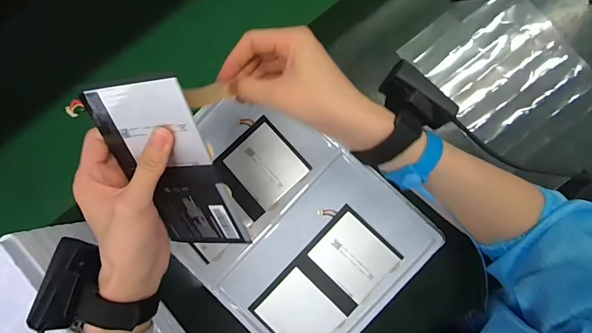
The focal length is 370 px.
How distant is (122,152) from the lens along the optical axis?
0.995ft

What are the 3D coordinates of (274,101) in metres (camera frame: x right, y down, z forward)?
(-0.018, -0.054, 0.307)

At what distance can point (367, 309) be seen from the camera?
437mm

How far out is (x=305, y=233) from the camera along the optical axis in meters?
0.449

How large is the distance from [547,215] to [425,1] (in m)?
0.283

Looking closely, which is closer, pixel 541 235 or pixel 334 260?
pixel 541 235

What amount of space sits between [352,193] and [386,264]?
92 millimetres

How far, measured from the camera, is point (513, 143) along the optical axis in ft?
1.433

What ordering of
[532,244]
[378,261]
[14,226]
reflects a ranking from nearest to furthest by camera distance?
[532,244]
[378,261]
[14,226]

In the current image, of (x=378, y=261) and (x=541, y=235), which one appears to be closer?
(x=541, y=235)

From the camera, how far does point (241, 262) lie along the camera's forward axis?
45.3 cm

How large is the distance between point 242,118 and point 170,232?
0.170 m

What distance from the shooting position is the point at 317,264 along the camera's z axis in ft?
1.445

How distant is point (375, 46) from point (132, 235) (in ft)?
1.130

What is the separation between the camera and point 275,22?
0.489 m

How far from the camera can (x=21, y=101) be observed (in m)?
0.570

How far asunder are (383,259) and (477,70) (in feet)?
0.829

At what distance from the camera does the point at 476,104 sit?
0.441m

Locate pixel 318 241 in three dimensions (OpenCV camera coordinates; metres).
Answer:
(0.027, 0.091, 0.445)

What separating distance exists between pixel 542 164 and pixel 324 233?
0.267m

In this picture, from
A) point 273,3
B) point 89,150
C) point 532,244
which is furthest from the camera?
point 273,3

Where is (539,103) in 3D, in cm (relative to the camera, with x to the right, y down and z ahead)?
(28.1, -7.3, 42.6)

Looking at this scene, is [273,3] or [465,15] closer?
[465,15]
